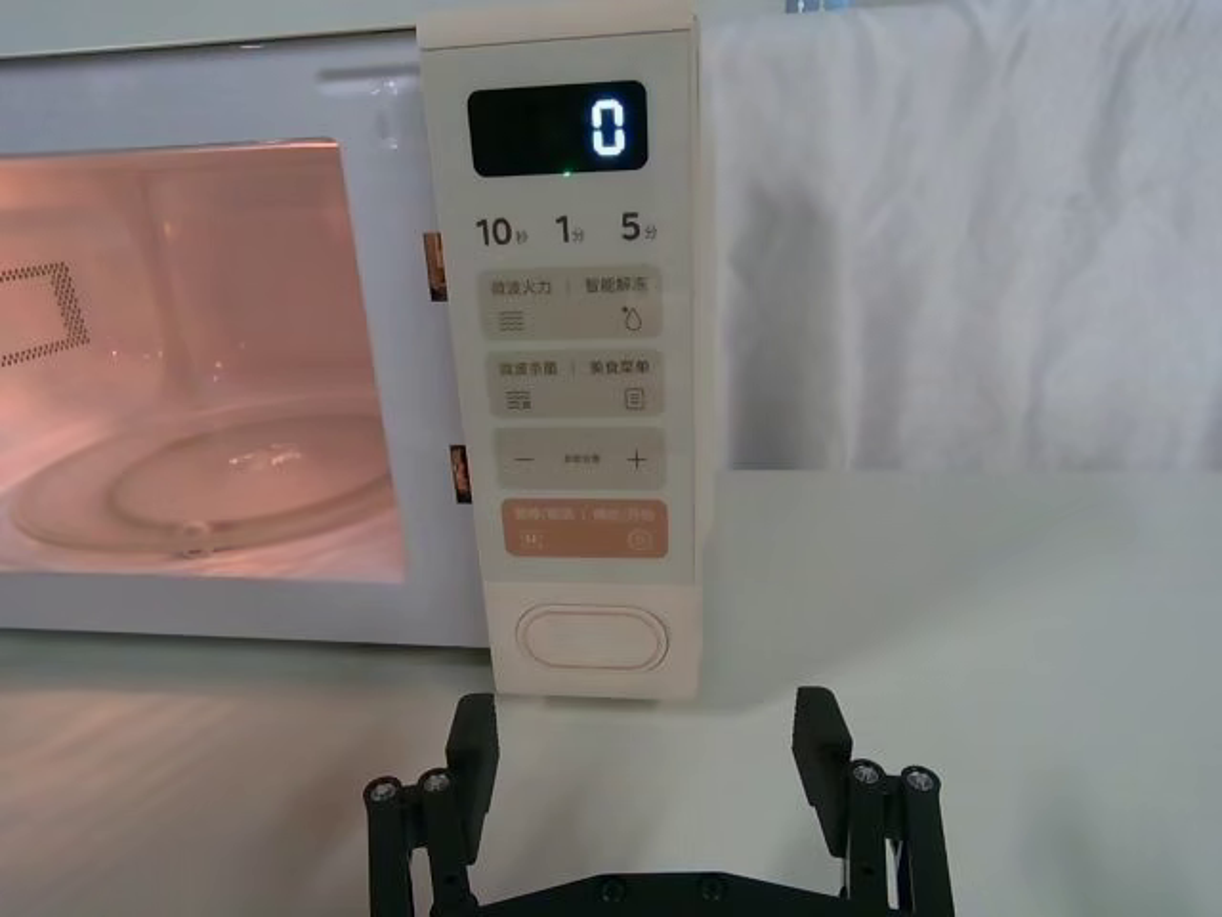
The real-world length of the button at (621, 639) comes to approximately 57 mm.
